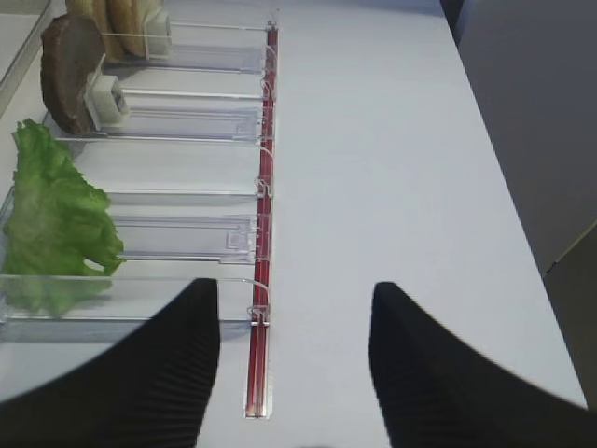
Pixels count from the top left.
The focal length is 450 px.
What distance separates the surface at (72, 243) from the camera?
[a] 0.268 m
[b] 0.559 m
[a]
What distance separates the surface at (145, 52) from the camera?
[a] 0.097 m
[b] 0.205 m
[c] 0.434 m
[c]
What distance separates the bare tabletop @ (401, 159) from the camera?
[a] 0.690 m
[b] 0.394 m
[b]
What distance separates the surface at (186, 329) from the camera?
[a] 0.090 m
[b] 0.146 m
[a]
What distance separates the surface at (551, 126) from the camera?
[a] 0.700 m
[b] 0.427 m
[a]
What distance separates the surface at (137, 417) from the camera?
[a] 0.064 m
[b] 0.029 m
[a]
